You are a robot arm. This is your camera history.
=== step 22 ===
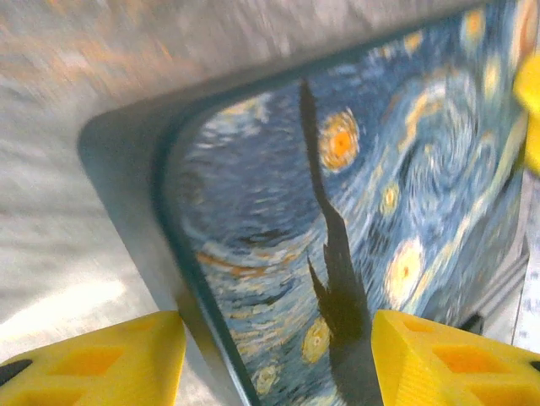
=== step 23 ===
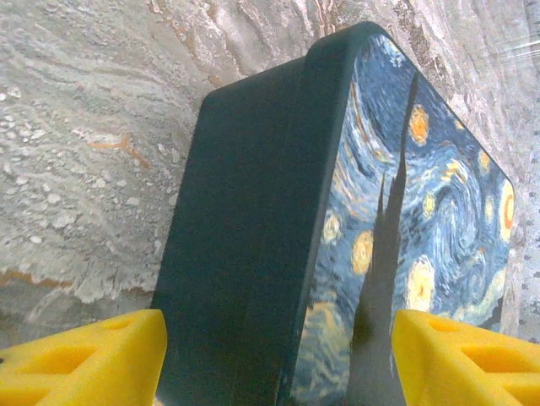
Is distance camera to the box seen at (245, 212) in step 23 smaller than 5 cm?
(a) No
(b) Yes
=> (a)
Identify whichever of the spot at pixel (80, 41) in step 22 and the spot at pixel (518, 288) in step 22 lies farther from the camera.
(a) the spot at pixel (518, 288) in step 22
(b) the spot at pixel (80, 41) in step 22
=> (a)
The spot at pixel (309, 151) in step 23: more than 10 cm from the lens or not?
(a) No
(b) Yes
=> (a)
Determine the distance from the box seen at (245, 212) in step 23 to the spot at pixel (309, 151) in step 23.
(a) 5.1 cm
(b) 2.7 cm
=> (b)
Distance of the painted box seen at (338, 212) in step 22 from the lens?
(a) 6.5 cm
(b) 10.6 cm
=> (b)
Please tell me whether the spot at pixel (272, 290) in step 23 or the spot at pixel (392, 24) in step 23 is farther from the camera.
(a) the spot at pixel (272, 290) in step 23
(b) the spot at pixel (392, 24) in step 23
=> (b)
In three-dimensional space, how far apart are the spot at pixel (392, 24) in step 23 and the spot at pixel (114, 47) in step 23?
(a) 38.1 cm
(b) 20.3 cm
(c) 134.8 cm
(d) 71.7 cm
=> (b)
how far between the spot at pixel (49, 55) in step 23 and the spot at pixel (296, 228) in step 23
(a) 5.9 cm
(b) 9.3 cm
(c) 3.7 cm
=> (b)
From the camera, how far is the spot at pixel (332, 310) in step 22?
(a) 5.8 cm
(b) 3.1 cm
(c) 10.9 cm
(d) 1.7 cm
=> (c)
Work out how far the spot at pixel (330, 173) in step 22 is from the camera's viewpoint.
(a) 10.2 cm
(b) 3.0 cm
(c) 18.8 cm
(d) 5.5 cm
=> (a)
